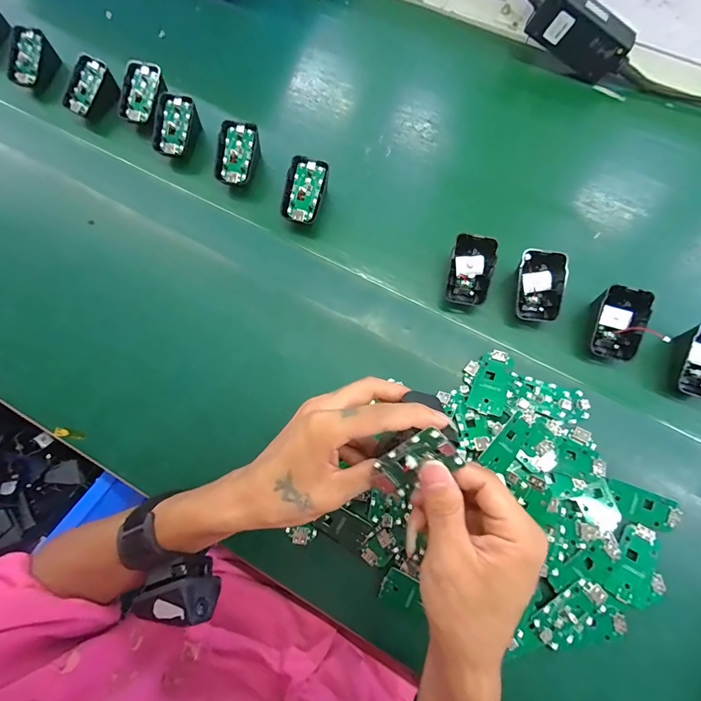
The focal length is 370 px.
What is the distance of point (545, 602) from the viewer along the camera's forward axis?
0.31 metres

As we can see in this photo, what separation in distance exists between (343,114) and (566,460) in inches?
18.35

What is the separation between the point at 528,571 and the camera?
0.21 meters

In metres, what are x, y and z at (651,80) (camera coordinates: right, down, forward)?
(0.379, -0.340, 0.465)

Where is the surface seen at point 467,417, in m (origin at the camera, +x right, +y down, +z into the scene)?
(0.109, 0.062, 0.344)

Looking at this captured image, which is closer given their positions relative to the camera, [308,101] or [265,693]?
[265,693]

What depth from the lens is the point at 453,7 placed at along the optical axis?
0.51 m

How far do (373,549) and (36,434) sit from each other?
562mm

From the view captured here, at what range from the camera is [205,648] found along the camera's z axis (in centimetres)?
36.5

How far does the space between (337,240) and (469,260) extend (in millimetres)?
149

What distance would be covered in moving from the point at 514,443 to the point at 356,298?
213 mm

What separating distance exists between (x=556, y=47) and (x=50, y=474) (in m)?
0.90

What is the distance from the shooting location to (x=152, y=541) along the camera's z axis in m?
0.26

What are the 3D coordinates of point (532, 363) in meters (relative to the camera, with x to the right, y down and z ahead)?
(0.183, 0.013, 0.372)

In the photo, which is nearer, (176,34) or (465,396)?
(465,396)

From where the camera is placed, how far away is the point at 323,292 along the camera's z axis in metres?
0.42

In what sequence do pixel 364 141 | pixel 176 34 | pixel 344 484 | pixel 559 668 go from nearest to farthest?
pixel 344 484
pixel 559 668
pixel 364 141
pixel 176 34

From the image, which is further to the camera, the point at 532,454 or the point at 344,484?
the point at 532,454

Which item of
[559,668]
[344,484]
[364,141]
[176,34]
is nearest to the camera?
[344,484]

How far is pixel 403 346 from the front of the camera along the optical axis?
0.38 meters

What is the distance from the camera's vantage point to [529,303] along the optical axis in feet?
1.25

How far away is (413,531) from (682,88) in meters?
0.62

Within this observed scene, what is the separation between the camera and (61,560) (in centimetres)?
27.9
